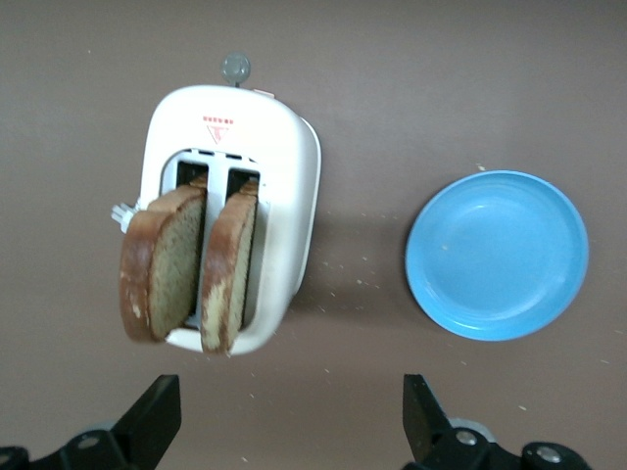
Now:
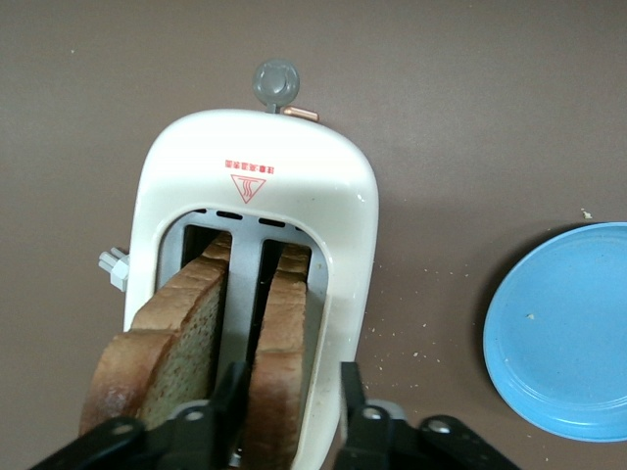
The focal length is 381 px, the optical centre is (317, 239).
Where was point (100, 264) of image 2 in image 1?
[113, 216]
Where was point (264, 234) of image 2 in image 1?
[228, 165]
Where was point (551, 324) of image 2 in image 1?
[459, 254]
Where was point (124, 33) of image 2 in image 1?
[129, 37]
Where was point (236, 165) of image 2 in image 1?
[210, 119]
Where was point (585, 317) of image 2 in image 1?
[485, 247]
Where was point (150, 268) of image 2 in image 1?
[155, 190]
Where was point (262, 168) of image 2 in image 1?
[226, 121]
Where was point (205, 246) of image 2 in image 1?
[191, 179]
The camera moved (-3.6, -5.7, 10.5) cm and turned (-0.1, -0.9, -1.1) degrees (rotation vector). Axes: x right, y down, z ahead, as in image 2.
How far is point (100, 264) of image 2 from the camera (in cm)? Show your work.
Match in image 1: (113, 216)
Lens distortion: small
With the camera's turn undone = (113, 216) rotated by (0.1, 0.9, 1.1) degrees = (121, 212)
Disparity in y = 212 - 264 = -52 px
Pixels from centre = 212 - 239 = -27 px
Depth = (focal length * move down - pixels from centre * move ahead) / disparity = (381 * (-5.7) - (-27) * 10.5) / (-52) = (-2171.7 - (-283.5)) / (-52) = -1888.2 / (-52) = 36.3 cm
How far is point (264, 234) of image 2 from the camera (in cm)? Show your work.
Match in image 1: (228, 165)
Lens distortion: small
With the camera's turn undone = (228, 165) rotated by (0.1, 0.9, 1.1) degrees = (236, 163)
Disparity in y = 163 - 234 = -71 px
Pixels from centre = 163 - 239 = -76 px
Depth = (focal length * move down - pixels from centre * move ahead) / disparity = (381 * (-5.7) - (-76) * 10.5) / (-71) = (-2171.7 - (-798)) / (-71) = -1373.7 / (-71) = 19.3 cm
